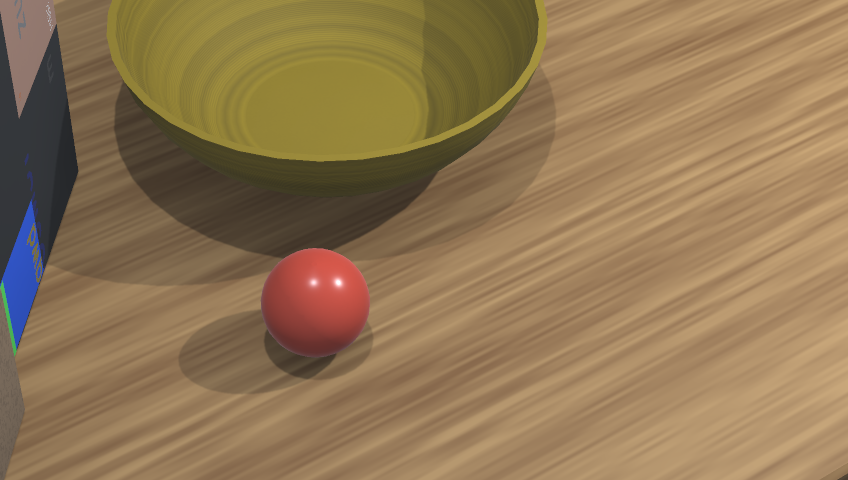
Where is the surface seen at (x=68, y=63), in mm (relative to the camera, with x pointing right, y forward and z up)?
(-133, 688, 66)

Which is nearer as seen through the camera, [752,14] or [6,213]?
[6,213]

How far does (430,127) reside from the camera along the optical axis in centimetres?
65.8

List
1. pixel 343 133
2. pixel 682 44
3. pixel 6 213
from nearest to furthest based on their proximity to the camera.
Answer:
1. pixel 6 213
2. pixel 343 133
3. pixel 682 44

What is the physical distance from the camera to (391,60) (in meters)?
0.69

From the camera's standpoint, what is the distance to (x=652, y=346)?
0.59m

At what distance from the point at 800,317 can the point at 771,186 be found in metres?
0.06

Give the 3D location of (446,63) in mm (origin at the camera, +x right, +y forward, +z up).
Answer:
(8, 677, 65)

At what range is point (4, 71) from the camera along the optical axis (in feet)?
1.79

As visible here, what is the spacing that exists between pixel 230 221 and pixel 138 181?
0.127 feet

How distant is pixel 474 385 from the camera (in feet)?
1.89

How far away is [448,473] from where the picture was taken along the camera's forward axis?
1.809ft

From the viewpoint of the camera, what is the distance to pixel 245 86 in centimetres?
67.3

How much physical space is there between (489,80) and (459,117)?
1.7 centimetres

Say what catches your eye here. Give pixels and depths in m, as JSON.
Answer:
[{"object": "bowl", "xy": [326, 83], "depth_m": 0.676}]

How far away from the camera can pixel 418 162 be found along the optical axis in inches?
23.34

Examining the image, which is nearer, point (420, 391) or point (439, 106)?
point (420, 391)
